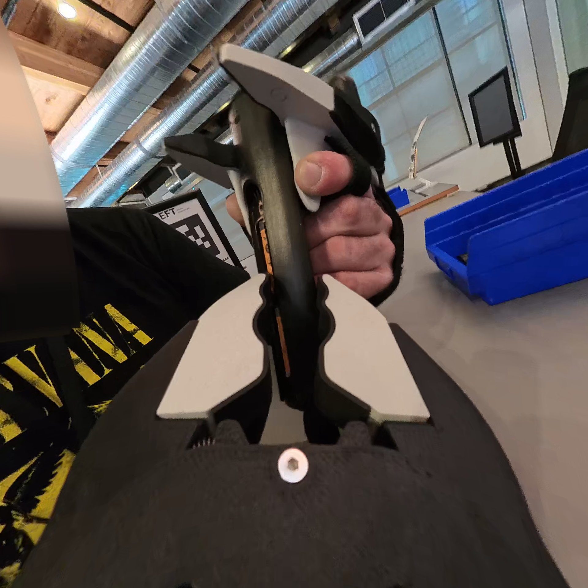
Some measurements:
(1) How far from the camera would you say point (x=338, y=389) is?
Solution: 6.9 centimetres
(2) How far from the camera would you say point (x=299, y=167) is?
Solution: 12.6 centimetres
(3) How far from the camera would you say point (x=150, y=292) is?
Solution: 35.1 centimetres
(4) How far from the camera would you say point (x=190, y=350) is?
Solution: 8.0 centimetres
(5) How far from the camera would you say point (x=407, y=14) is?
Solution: 317.9 centimetres
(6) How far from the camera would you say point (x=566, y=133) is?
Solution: 102.9 centimetres
